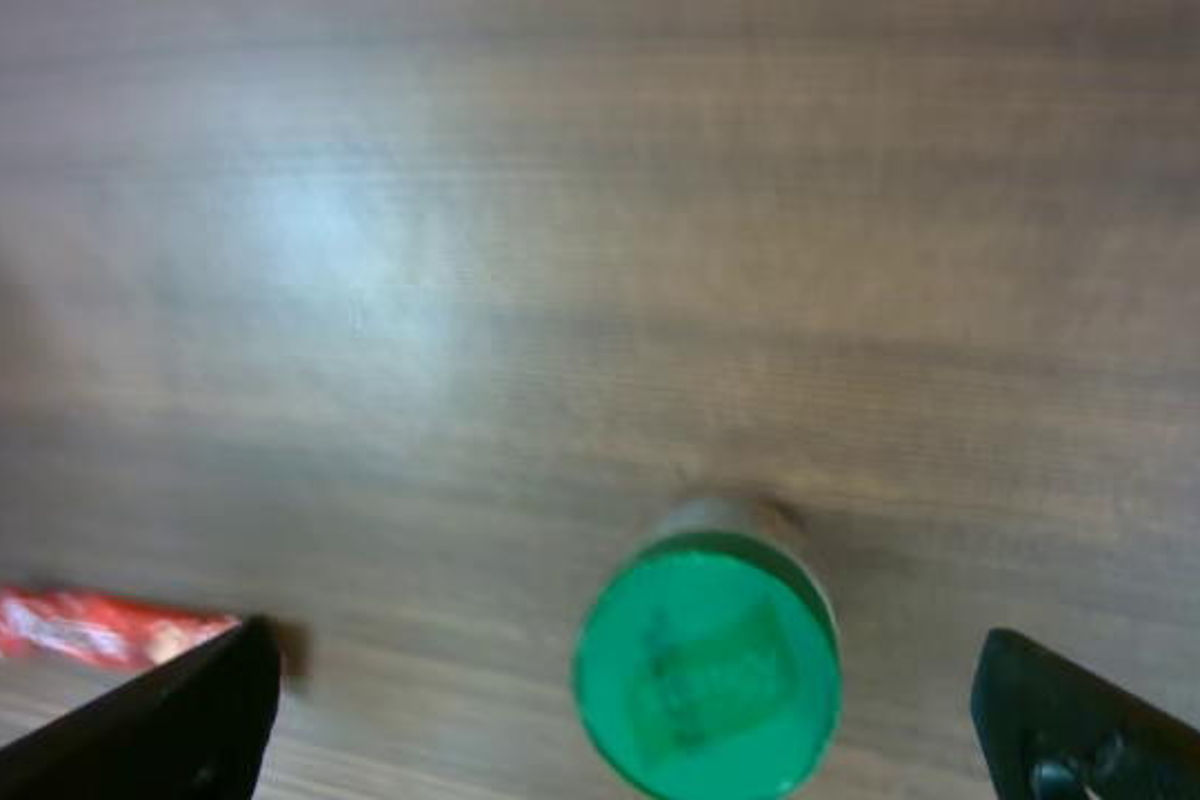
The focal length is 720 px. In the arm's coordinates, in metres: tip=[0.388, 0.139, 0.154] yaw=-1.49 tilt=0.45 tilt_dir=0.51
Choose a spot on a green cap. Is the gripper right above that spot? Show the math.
Green cap: at (705, 658)
Spot straight below the gripper: (685, 552)
Offset right in the picture ≈ 0.004 m
Offset up in the picture ≈ -0.023 m
Picture right, in the arm's axes = (cos(yaw), sin(yaw)) = (cos(-1.49), sin(-1.49)) = (0.081, -0.997)
Picture up, in the arm's axes = (-sin(yaw), cos(yaw)) = (0.997, 0.081)
Move = offset right · picture right + offset up · picture up = 0.004 · (0.081, -0.997) + (-0.023) · (0.997, 0.081) = (-0.023, -0.006) m
New position = tip + move = (0.388, 0.139) + (-0.023, -0.006) = (0.365, 0.133) m
Length of the move = √((-0.023)² + (-0.006)²) = 0.024 m
Lined up (within 0.02 m)? 0.024 ≥ 0.02, so no
